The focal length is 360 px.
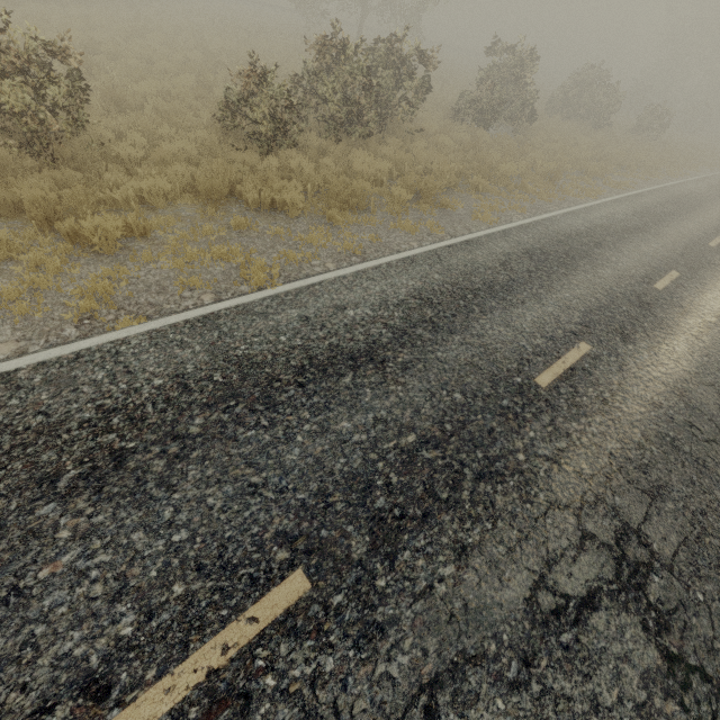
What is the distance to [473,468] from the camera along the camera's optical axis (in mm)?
4039

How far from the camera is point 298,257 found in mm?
6730

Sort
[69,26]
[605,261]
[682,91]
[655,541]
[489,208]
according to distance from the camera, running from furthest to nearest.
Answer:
[682,91]
[69,26]
[489,208]
[605,261]
[655,541]

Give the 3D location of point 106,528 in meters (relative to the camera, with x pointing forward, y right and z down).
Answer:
(2.95, -2.08, 1.38)

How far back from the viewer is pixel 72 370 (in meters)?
3.98

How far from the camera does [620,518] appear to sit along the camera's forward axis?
4020 mm

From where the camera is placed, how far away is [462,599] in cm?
312

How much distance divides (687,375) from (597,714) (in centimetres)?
576

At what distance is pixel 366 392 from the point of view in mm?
4508

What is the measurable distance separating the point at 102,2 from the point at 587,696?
3221 centimetres

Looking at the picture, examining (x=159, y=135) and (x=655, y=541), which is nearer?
(x=655, y=541)

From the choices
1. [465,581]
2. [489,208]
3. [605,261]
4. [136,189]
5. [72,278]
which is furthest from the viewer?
[489,208]

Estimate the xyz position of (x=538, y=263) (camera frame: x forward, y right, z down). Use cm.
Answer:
(820, 406, -219)

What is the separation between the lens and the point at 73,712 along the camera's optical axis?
2232 millimetres

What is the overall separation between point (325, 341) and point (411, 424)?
1.68 meters

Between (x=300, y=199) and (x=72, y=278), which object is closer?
(x=72, y=278)

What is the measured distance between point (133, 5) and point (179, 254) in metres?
27.0

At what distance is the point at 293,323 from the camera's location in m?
5.20

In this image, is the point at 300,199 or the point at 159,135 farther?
the point at 159,135

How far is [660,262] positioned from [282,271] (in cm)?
1014

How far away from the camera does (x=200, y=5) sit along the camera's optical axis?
26.7 m
